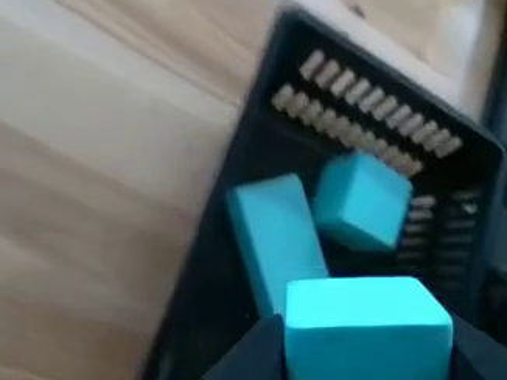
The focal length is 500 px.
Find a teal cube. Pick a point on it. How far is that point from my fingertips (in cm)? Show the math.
Where the fingertips would meet: pixel (357, 337), depth ≈ 10.9 cm
Teal cube: pixel (369, 341), depth ≈ 8.5 cm
Ahead = object depth - fingertip depth = 8.5 - 10.9 = -2.4 cm
Right of the fingertips ≈ 0.0 cm
Down from the fingertips ≈ -0.3 cm
Straight-line distance = √(ahead² + right² + down²) = √((-2.4)² + 0.0² + (-0.3)²) = 2.4 cm
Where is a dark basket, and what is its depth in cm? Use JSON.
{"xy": [335, 103], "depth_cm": 20.7}
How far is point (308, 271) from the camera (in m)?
0.205
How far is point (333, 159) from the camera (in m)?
0.231
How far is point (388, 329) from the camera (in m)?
0.085
